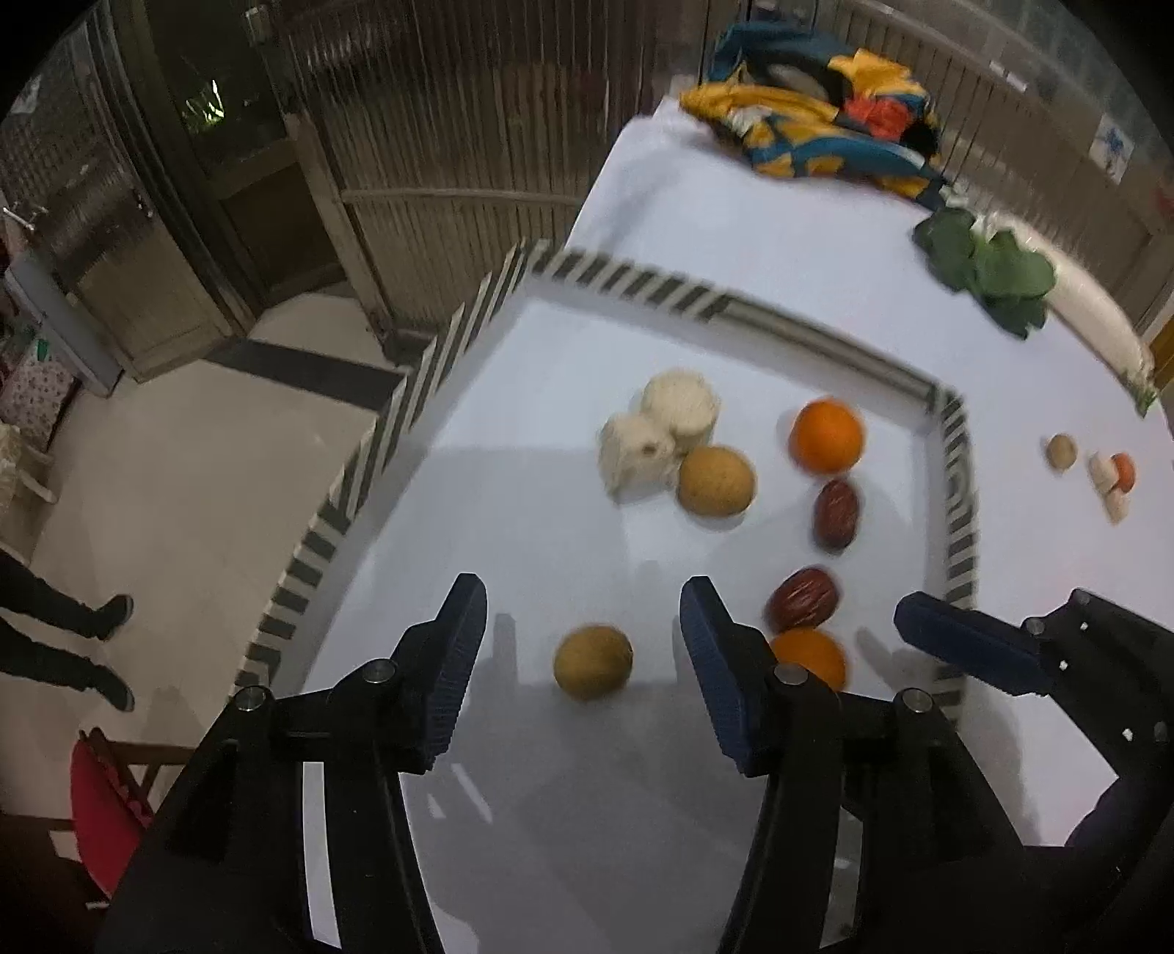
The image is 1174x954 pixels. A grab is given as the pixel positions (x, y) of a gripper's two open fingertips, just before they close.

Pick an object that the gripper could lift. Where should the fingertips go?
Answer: [[762, 441], [869, 450]]

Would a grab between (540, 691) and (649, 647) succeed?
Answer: Yes

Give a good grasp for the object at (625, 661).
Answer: [[524, 649], [663, 676]]

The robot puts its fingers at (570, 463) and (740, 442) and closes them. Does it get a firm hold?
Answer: Yes

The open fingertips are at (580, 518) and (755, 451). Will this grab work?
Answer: Yes

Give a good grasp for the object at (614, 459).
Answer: [[578, 432], [779, 493]]

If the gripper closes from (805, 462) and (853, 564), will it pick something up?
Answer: No

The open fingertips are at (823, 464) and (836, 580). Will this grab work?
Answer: No

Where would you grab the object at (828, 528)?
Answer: [[787, 514], [870, 523]]

